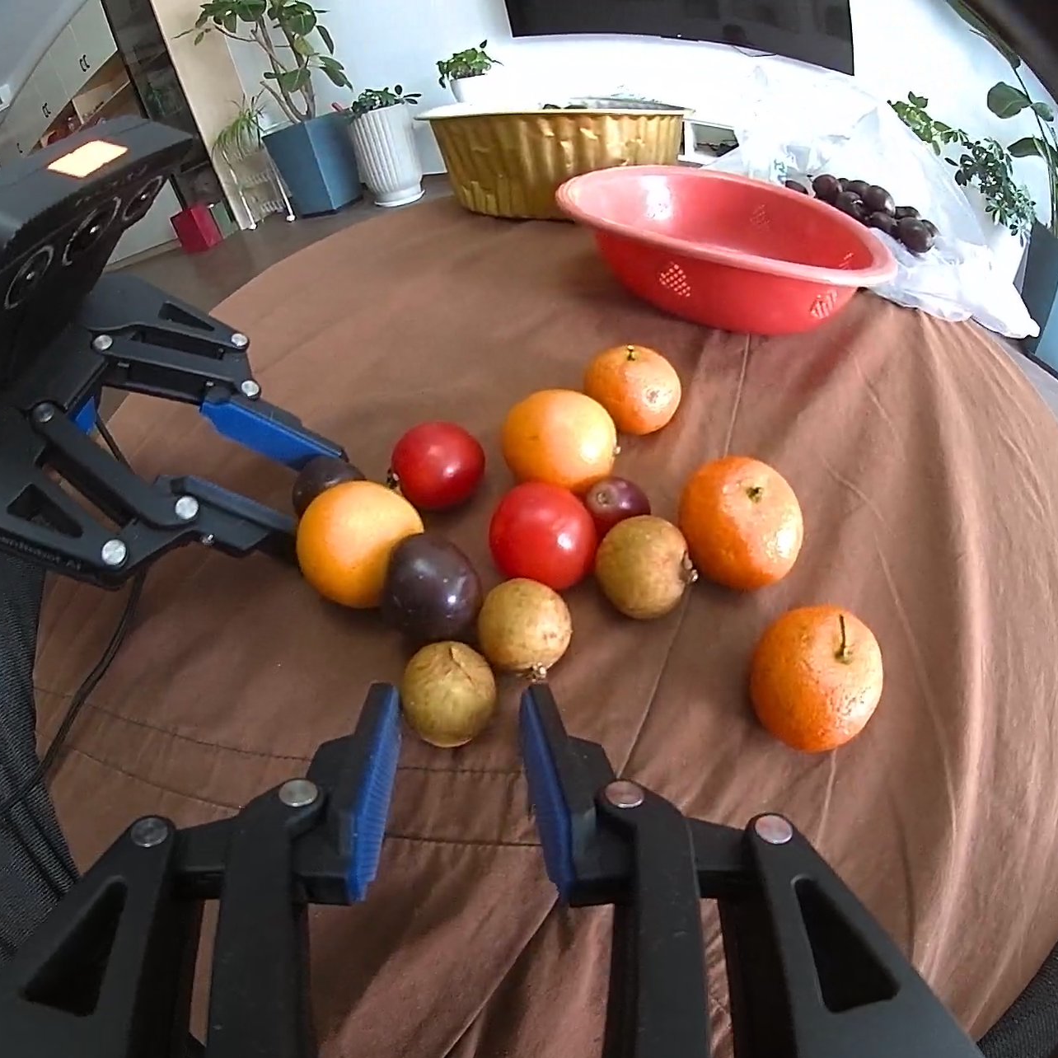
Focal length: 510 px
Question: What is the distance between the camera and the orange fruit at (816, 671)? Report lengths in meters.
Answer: 0.097 m.

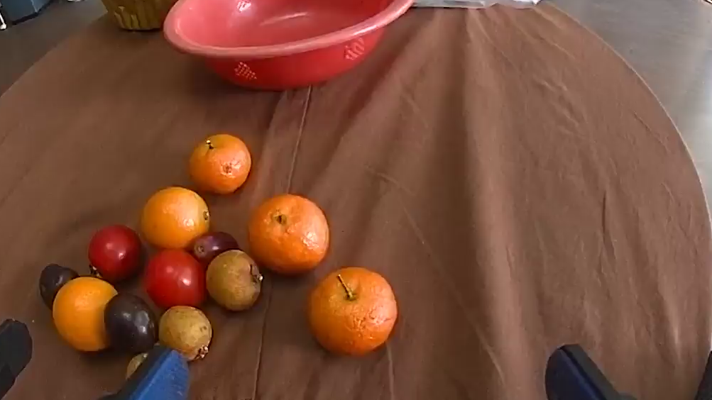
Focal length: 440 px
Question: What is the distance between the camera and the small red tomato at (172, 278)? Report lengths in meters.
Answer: 0.192 m.

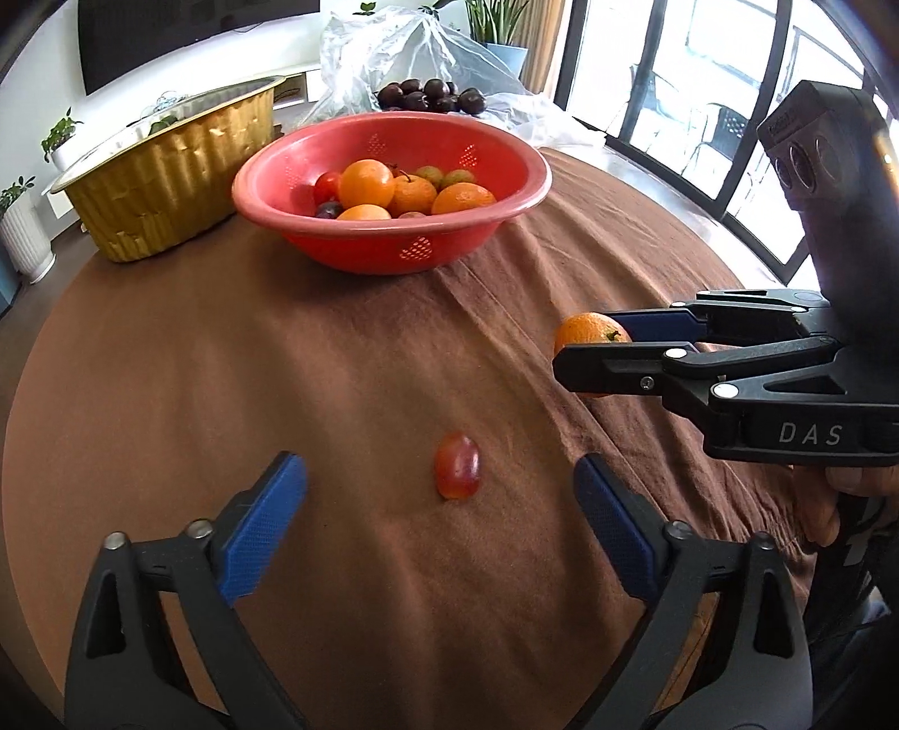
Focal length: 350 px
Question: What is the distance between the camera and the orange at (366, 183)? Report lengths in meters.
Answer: 0.182 m.

